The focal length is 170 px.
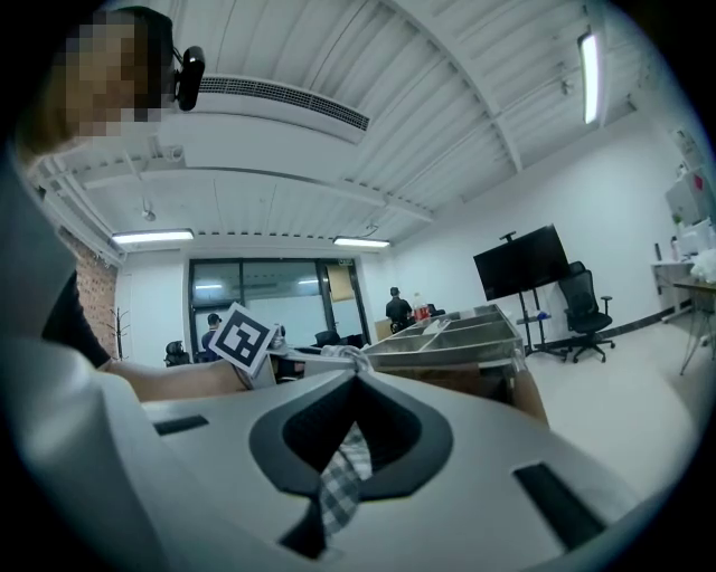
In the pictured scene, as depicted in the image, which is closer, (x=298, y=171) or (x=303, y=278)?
(x=298, y=171)

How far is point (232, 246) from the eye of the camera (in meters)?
2.501

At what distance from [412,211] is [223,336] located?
10.178ft

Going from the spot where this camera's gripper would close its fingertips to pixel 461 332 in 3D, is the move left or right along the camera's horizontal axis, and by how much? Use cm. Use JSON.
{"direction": "right", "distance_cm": 35.3}

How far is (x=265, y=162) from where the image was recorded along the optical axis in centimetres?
118.4

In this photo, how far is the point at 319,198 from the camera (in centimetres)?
226.7

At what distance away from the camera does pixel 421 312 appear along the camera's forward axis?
0.855 metres

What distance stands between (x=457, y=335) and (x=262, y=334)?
556 mm

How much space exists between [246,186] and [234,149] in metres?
0.838

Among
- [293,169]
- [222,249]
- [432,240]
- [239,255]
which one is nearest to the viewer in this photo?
[293,169]

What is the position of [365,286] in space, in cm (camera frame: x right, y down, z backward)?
(17.5, 6.7, -391.2)

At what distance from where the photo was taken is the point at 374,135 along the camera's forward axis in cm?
143.6

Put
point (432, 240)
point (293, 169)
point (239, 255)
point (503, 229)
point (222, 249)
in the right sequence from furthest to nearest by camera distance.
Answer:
point (432, 240)
point (239, 255)
point (222, 249)
point (503, 229)
point (293, 169)

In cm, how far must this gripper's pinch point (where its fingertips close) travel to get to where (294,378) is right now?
15.6

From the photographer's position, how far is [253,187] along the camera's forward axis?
5.685ft

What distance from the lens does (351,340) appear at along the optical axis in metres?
3.681

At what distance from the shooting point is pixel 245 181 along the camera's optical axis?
1608 mm

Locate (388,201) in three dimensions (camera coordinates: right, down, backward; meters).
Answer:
(0.478, -1.267, -2.431)

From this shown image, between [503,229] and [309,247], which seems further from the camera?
[309,247]

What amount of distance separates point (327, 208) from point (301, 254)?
1.289m

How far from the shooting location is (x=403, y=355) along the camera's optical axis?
394 mm

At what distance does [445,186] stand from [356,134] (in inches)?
78.44

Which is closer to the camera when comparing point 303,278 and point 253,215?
point 253,215

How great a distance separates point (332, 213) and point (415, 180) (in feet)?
4.614

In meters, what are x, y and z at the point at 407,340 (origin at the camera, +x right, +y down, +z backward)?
(0.188, 0.213, -0.602)

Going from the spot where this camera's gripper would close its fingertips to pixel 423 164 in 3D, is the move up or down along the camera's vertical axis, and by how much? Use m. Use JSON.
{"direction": "up", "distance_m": 1.665}

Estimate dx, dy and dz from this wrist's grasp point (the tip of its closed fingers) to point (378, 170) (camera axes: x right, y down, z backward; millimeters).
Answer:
(279, -1526, -1837)
